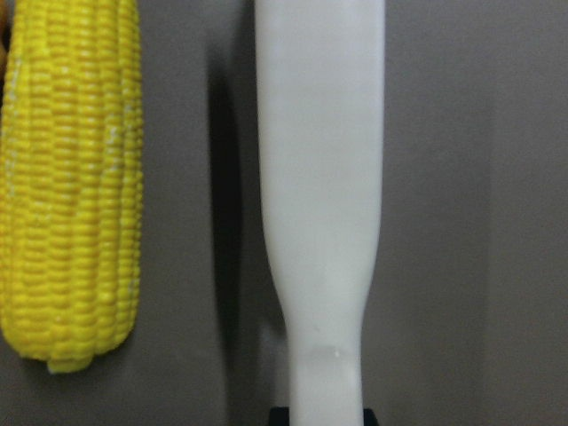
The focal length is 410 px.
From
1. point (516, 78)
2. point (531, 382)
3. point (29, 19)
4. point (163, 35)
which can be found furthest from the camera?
point (531, 382)

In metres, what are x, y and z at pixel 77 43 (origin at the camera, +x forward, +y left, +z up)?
(0.138, 0.070, 0.057)

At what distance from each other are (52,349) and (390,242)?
0.153 meters

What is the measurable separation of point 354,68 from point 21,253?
124mm

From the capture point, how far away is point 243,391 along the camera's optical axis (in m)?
0.206

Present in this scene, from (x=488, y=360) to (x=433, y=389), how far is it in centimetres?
3.4

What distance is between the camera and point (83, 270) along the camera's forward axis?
144mm

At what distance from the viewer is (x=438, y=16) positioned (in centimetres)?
19.7

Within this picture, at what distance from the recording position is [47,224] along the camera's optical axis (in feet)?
0.455

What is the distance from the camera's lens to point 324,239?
0.399ft

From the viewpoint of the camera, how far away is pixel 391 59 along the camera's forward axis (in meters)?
0.197

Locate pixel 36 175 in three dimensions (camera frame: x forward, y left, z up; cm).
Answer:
(13.7, 8.3, 1.2)

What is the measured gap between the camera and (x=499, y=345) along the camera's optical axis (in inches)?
8.74

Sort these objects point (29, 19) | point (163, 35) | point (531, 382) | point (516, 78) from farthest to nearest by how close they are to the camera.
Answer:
point (531, 382)
point (516, 78)
point (163, 35)
point (29, 19)

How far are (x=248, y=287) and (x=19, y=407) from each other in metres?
0.121

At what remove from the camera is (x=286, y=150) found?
0.389 ft

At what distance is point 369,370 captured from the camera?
21.3cm

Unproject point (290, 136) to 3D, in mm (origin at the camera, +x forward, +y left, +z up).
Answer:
(118, -2, 22)

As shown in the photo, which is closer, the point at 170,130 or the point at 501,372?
the point at 170,130

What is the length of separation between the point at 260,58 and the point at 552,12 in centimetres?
17.4

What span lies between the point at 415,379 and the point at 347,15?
0.184m

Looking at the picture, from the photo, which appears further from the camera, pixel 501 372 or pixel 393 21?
pixel 501 372
